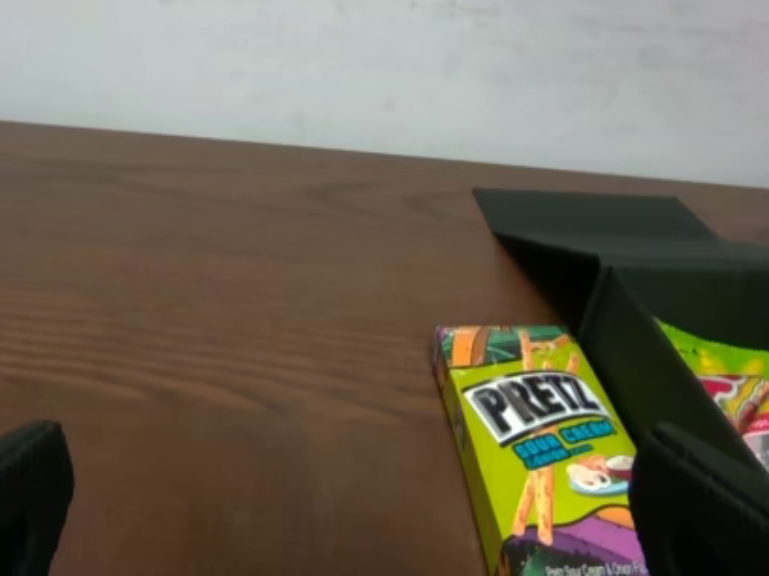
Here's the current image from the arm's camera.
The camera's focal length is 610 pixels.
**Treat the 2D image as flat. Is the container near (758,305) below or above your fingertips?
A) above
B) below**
A

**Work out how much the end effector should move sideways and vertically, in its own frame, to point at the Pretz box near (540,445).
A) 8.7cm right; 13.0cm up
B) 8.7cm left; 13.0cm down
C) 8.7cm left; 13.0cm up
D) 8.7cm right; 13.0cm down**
D

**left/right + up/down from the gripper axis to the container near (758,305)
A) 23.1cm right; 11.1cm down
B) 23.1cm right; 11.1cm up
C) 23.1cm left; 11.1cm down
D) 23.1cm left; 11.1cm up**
A

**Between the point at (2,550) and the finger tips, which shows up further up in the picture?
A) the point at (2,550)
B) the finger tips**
B

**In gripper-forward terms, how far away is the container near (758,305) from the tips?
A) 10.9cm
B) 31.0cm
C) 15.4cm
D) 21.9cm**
D

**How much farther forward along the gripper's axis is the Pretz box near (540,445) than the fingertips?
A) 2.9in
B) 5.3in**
B

